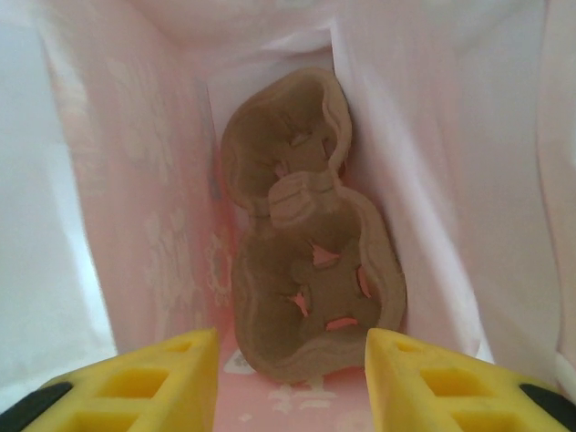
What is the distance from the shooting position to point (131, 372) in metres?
0.072

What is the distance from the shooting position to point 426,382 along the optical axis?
0.071 meters

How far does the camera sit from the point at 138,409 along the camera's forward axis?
58mm

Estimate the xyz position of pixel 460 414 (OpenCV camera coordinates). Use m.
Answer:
(0.028, 0.033, 0.058)

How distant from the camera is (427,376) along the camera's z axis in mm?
71

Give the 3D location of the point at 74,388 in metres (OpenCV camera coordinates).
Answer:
(-0.038, 0.031, 0.064)

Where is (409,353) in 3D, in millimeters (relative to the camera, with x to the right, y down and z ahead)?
(26, 30, 76)

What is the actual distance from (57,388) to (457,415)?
6.9 cm

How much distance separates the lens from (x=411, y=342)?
83mm

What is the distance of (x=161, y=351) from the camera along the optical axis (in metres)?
0.078

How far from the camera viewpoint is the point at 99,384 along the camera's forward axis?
66 mm

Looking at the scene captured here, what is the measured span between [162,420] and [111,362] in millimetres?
23

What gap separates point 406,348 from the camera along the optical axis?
0.263 feet

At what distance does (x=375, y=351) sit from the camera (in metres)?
0.083
